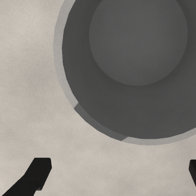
For the TCP to aim directly at the mug, the required in-plane correction is 2.4 centimetres to the right and 4.2 centimetres up.
In the pointing direction, the distance still to close between the jaws and the mug is 5.3 centimetres.
